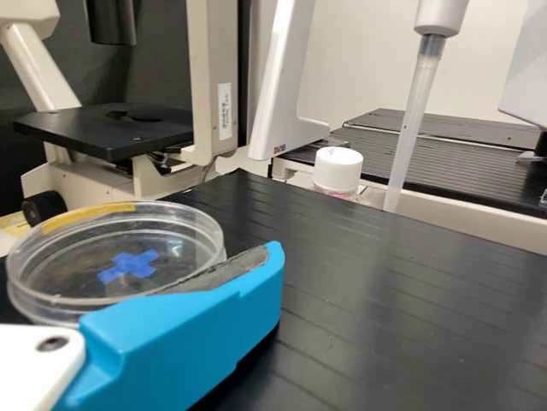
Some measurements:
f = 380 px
[request] Let me know the depth of the spot at pixel [195, 40]. A rough figure will do. Use a full sentence.
[reply] The depth of the spot at pixel [195, 40] is 28 cm.
[request] How far into the scene is the spot at pixel [215, 148], counting from the camera? A rough figure will do. Use a full sentence.
[reply] The distance from the camera to the spot at pixel [215, 148] is 31 cm.
[request] The spot at pixel [413, 124] — depth? A rough figure will do. Use a full sentence.
[reply] The spot at pixel [413, 124] is at a depth of 26 cm.
[request] Say the depth of the spot at pixel [397, 153]. A rough figure will do. Use a full sentence.
[reply] Relative to the camera, the spot at pixel [397, 153] sits at a depth of 27 cm.
